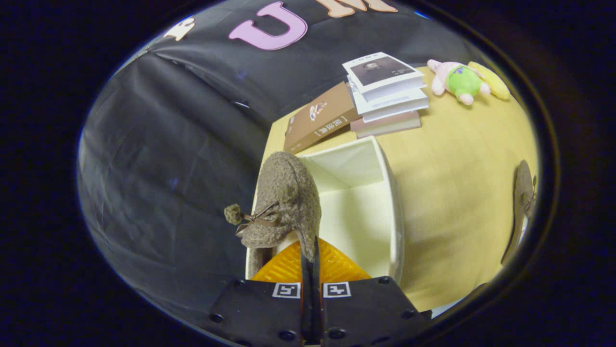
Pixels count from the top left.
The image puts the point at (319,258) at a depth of 10.7 centimeters.
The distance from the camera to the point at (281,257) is 10.9 centimeters.
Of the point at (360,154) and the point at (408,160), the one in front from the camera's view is the point at (360,154).
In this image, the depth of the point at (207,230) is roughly 54.0 centimeters.
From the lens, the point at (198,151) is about 58.0 centimeters away.
